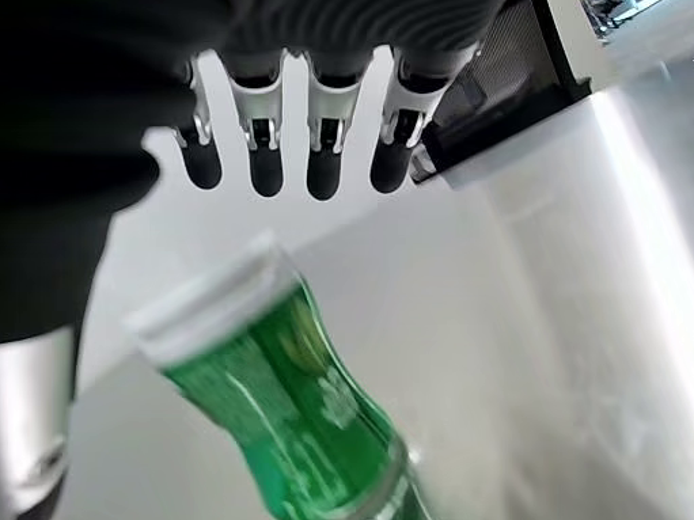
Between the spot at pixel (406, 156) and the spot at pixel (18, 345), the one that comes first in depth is the spot at pixel (18, 345).
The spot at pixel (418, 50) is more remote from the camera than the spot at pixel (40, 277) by 2 inches.
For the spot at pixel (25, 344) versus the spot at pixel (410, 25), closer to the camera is the spot at pixel (25, 344).
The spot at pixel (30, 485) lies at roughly 3 inches from the camera.
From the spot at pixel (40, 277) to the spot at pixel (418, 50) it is 4 inches.
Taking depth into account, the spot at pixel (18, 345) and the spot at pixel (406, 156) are 6 inches apart.
